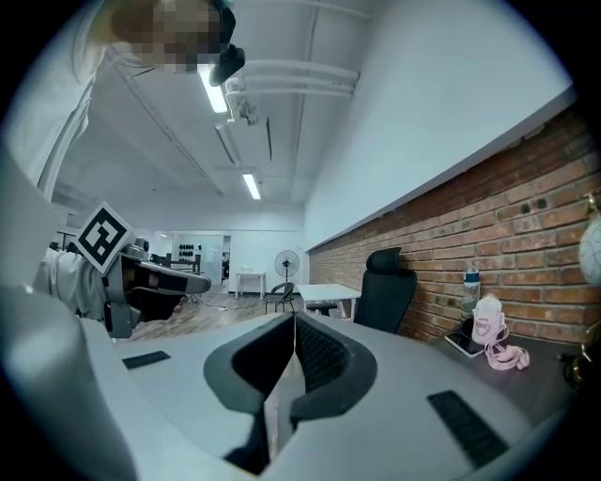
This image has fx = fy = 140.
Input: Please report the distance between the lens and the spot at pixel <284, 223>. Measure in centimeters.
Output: 418.7 centimeters.
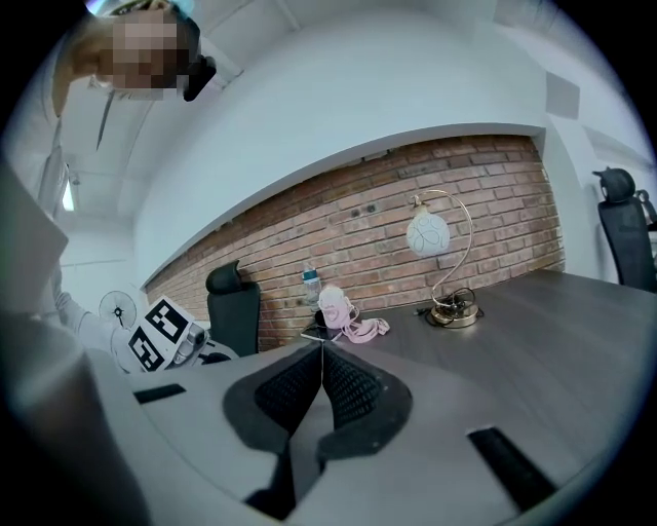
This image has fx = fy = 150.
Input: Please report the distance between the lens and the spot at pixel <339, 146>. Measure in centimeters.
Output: 51.6 centimeters.
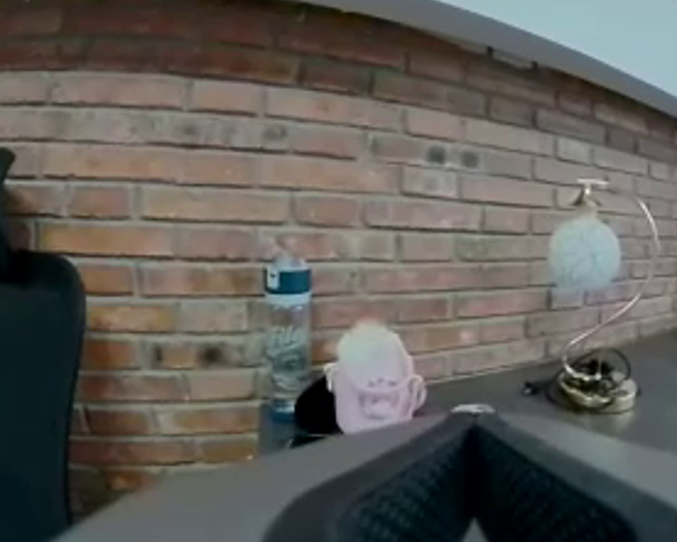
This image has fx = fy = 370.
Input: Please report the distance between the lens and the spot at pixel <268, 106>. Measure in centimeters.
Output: 59.4 centimeters.
